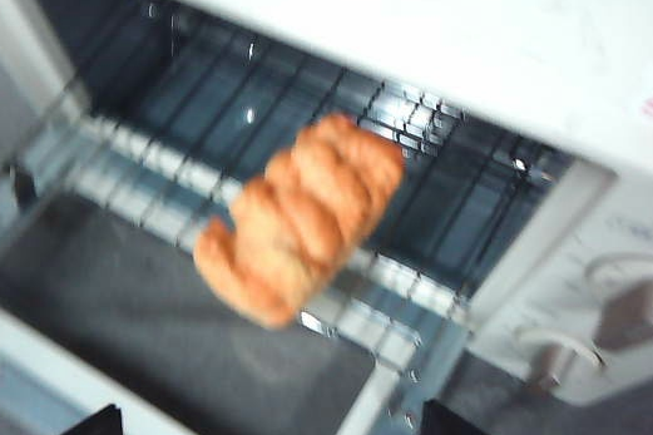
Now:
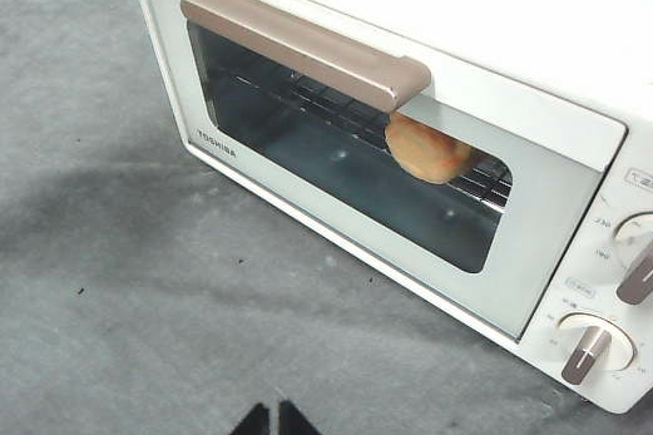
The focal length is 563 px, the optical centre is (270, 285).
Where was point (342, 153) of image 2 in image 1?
[249, 112]
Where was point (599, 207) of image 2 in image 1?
[571, 244]
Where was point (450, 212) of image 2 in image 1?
hidden
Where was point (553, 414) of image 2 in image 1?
[510, 400]
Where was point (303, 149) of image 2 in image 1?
[205, 112]
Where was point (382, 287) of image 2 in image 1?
hidden
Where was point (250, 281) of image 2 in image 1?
[167, 288]
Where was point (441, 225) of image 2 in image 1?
hidden
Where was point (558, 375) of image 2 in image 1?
[515, 371]
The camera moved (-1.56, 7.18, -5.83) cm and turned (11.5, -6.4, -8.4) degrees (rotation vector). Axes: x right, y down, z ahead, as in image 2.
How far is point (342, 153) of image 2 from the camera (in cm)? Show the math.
Same point in image 1: (249, 112)
Lens distortion: small
Corrected for the turn = (249, 112) rotated by (-11.5, 6.4, 8.4) degrees = (328, 233)
Parallax in y = 233 − 153 = 80 px
Pixels from centre = 233 − 285 = -52 px
Depth = (focal length × move down − pixels from centre × move ahead) / parallax = (563 × 7.18 − (-52) × (-5.83)) / 80 = (4042.34 − 303.16) / 80 = 3739.18 / 80 = 46.7 cm
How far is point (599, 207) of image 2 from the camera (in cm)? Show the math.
Same point in image 1: (571, 244)
Lens distortion: small
Corrected for the turn = (571, 244) rotated by (-11.5, 6.4, 8.4) degrees = (657, 412)
Parallax in y = 412 − 207 = 205 px
Pixels from centre = 412 − 285 = 127 px
Depth = (focal length × move down − pixels from centre × move ahead) / parallax = (563 × 7.18 − 127 × (-5.83)) / 205 = (4042.34 − (-740.41)) / 205 = 4782.75 / 205 = 23.3 cm
